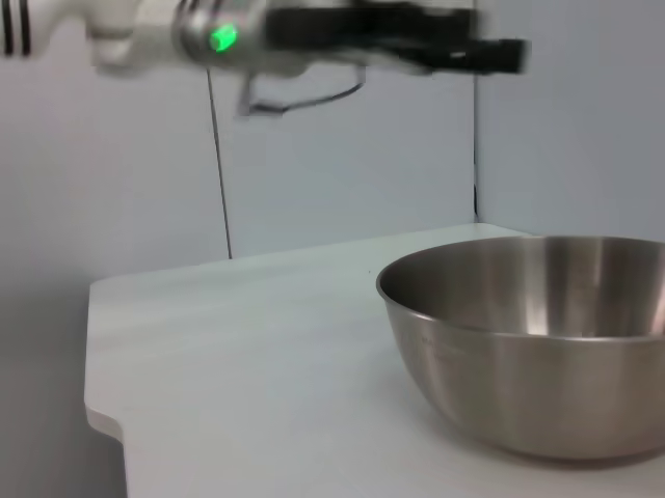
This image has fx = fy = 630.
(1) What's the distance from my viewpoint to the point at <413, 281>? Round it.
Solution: Somewhere near 46 cm.
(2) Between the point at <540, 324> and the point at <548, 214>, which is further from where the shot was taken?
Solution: Looks like the point at <548, 214>.
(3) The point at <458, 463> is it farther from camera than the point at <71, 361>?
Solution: No.
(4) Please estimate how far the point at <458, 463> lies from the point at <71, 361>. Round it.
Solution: Straight line: 64 cm.
